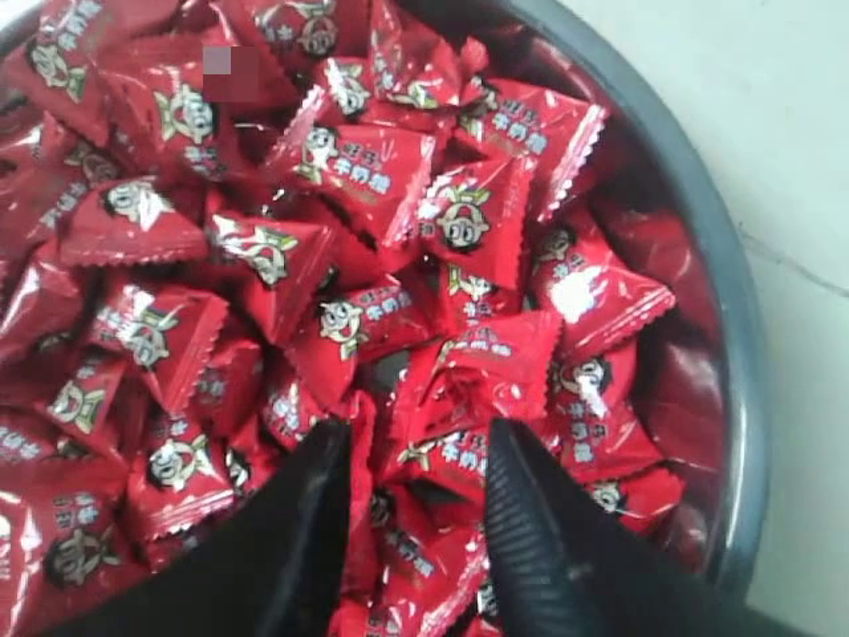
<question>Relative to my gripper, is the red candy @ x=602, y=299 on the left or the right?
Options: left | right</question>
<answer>right</answer>
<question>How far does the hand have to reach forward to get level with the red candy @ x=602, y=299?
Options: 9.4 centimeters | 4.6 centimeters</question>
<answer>4.6 centimeters</answer>
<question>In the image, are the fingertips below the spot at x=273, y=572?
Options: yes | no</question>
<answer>no</answer>
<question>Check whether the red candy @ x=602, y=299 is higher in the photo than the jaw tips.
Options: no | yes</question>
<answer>yes</answer>
